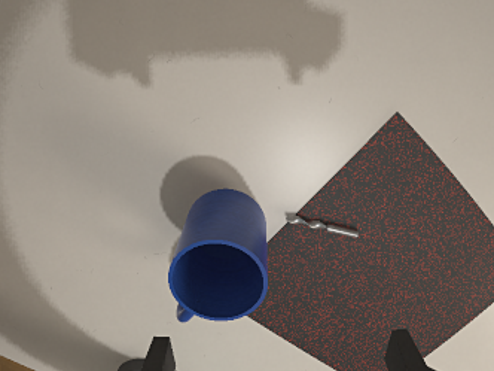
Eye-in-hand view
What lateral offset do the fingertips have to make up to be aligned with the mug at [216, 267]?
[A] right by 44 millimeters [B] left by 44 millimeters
[B] left by 44 millimeters
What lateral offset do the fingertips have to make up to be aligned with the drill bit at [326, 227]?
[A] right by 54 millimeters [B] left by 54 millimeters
[A] right by 54 millimeters
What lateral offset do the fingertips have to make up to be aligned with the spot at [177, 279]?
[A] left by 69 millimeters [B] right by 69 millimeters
[A] left by 69 millimeters
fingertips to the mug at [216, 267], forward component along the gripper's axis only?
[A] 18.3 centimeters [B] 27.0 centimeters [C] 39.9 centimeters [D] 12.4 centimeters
[A] 18.3 centimeters
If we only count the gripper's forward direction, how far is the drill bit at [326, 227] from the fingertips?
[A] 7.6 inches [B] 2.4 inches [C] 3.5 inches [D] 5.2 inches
[A] 7.6 inches
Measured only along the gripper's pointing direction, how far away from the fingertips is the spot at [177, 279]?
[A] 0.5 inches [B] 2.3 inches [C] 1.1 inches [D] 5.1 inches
[D] 5.1 inches
